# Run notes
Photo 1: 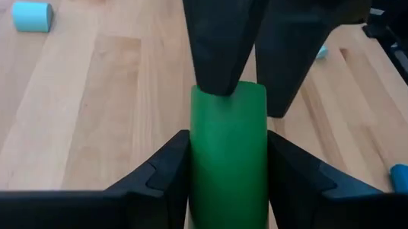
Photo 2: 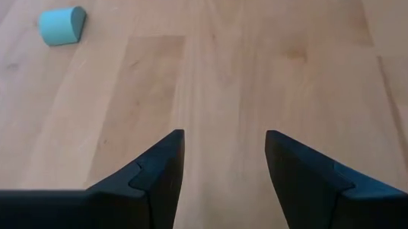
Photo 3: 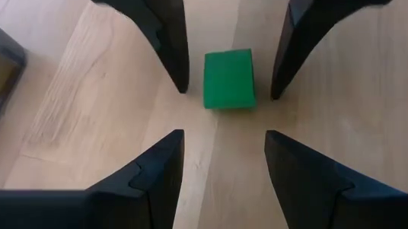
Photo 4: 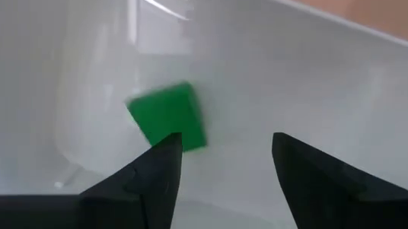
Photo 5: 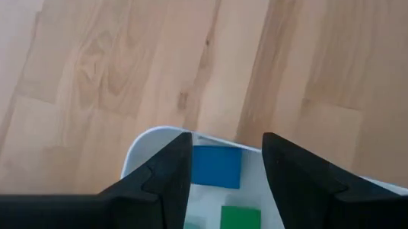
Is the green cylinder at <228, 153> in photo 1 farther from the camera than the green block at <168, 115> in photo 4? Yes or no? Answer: No.
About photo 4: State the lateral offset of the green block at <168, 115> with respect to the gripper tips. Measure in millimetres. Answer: 28 to the left
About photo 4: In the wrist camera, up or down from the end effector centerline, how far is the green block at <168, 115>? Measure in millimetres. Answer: 3 up
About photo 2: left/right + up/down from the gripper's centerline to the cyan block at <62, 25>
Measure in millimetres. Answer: 129 to the left, 46 up
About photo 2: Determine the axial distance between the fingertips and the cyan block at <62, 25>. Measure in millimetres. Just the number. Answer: 119
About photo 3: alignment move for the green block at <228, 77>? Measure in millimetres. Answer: 5 to the right, 20 up
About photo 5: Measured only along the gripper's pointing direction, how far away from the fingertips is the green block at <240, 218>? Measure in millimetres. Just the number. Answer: 62
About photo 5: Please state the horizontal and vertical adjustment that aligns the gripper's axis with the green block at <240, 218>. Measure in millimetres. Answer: 21 to the right, 105 down
